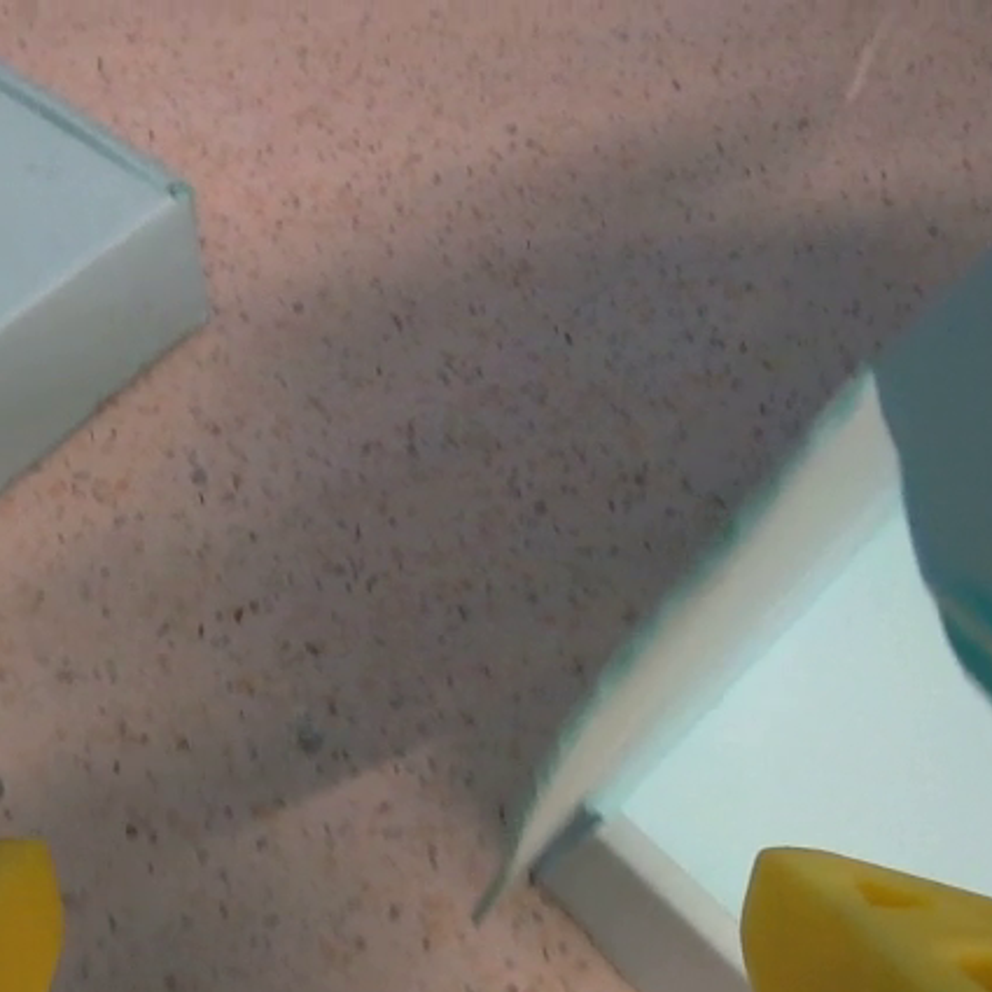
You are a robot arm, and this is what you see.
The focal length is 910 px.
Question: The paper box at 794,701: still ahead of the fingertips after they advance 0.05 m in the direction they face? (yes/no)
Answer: Yes

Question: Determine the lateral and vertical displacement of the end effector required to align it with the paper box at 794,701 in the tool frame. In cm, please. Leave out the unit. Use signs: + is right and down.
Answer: +9.1, +5.1

